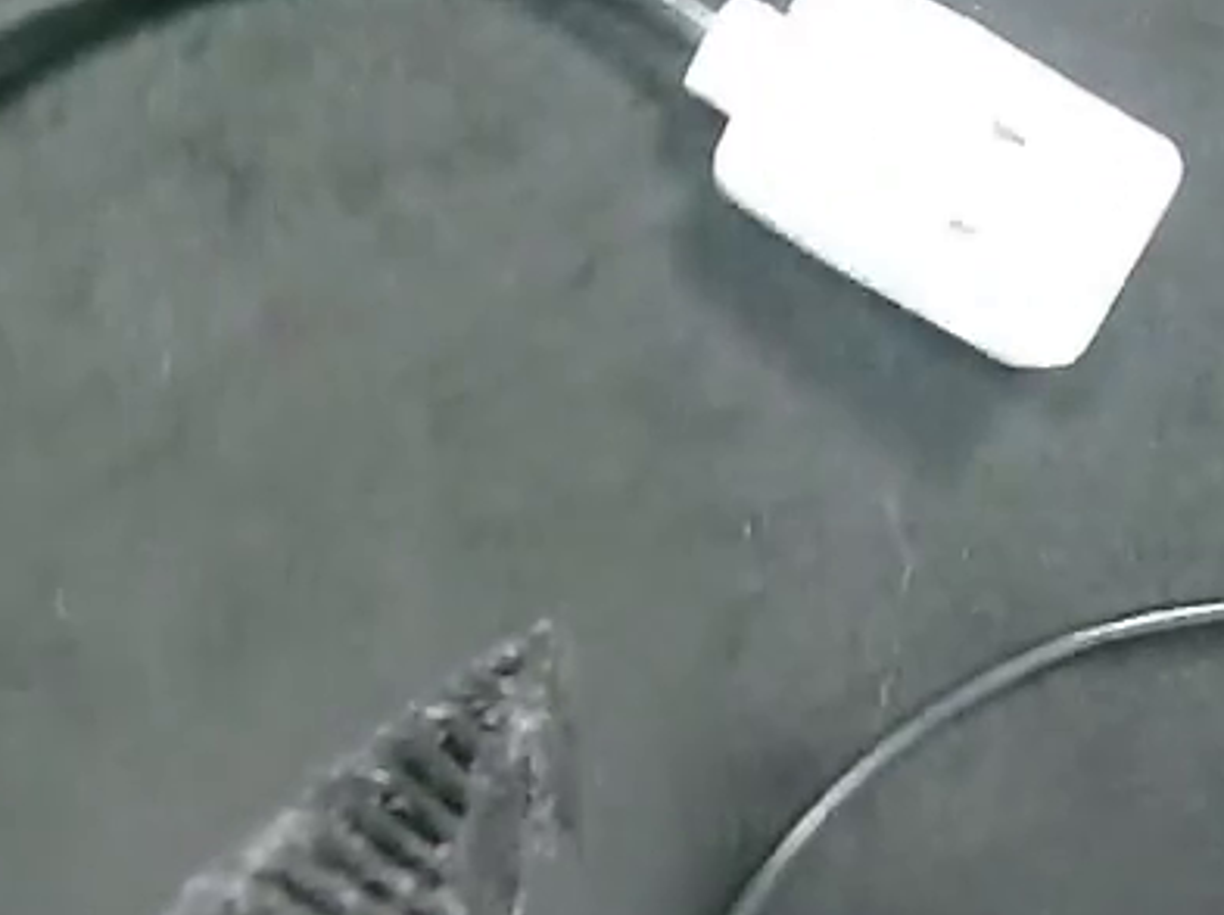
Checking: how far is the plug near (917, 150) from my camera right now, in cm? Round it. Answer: Depth: 17 centimeters.
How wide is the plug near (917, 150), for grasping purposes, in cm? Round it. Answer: Just about 3 centimeters.
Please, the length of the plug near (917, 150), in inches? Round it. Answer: Roughly 2 inches at its longest.
